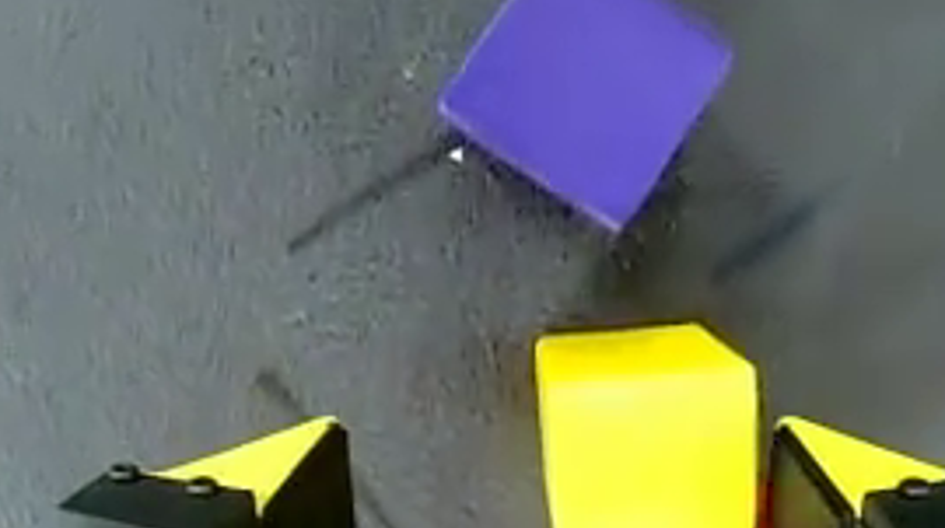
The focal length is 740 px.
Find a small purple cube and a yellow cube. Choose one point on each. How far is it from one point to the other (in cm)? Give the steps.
Small purple cube: pixel (589, 71), depth ≈ 9.6 cm
Yellow cube: pixel (652, 403), depth ≈ 9.5 cm
Difference in the image plane ≈ 4.5 cm
Depth difference = 9.6 - 9.5 = 0.1 cm
Total distance = sqrt(difference in the image plane^2 + depth difference^2) = sqrt(4.5^2 + 0.1^2) = 4.5 cm
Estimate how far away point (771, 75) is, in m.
0.13
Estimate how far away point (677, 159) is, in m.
0.13
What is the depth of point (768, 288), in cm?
12.8
